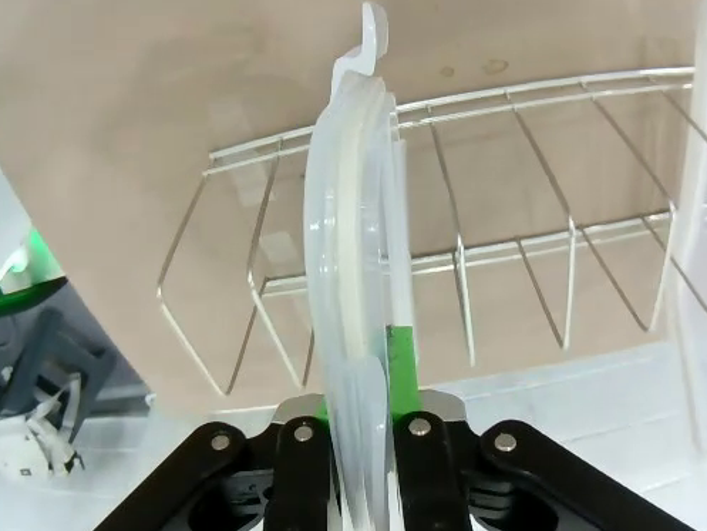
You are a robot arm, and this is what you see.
> Report the depth value at the surface at (x=12, y=528).
(1) 121.3 in
(2) 60.7 in
2
> If I drew a straight line from the surface at (x=650, y=420) to the surface at (x=12, y=528), how long would it be?
(1) 90.0 in
(2) 49.7 in
1
> Which is the closer of the two, the surface at (x=22, y=222) or the surface at (x=263, y=252)?
(1) the surface at (x=263, y=252)
(2) the surface at (x=22, y=222)
1
> From this vantage point, how far off is the surface at (x=650, y=420)?
(1) 47.5 in
(2) 17.9 in
(3) 29.1 in
1
> Is the surface at (x=660, y=269) further away from the camera than the surface at (x=591, y=405)?
(1) Yes
(2) No
2
